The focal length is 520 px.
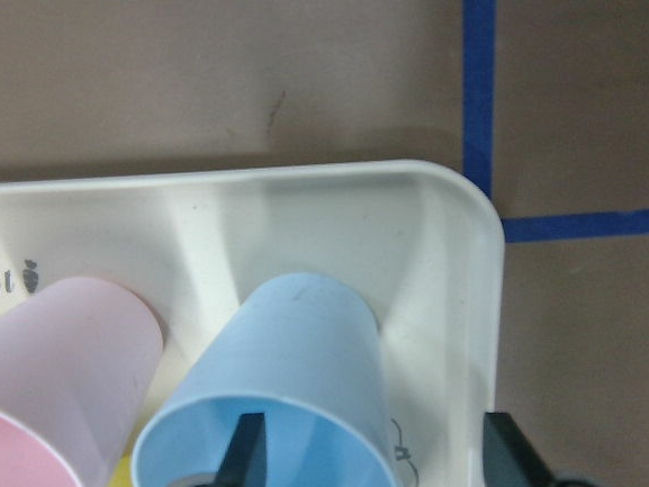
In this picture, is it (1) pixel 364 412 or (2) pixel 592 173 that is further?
(2) pixel 592 173

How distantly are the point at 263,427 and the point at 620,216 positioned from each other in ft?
0.48

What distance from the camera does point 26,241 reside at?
0.22m

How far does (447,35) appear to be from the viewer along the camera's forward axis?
0.552 feet

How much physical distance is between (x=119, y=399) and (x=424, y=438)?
13.7 centimetres

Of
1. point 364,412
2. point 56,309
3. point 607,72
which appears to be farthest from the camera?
point 56,309

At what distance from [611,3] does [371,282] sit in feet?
0.41

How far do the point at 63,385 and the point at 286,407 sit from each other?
0.252 feet

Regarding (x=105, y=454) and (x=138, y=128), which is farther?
(x=138, y=128)

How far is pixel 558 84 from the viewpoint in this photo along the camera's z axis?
0.17 metres

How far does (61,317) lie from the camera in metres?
0.19

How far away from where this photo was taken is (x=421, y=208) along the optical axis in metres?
0.19

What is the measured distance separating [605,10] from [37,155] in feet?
0.69

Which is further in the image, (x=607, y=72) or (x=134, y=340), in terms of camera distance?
(x=134, y=340)

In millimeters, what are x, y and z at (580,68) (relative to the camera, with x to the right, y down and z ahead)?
(84, -57, 167)

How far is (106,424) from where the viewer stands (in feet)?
0.58

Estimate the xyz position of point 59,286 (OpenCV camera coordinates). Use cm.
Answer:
(-10.8, 1.7, 21.4)

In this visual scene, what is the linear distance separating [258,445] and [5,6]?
0.561 ft

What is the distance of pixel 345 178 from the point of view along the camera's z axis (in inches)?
7.53

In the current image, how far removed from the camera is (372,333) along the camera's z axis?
7.87 inches

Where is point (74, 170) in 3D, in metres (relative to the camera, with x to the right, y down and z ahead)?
(-0.098, -0.029, 0.207)

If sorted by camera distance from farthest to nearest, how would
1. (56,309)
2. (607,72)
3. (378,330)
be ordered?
(378,330), (56,309), (607,72)

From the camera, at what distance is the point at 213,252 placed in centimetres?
21.3
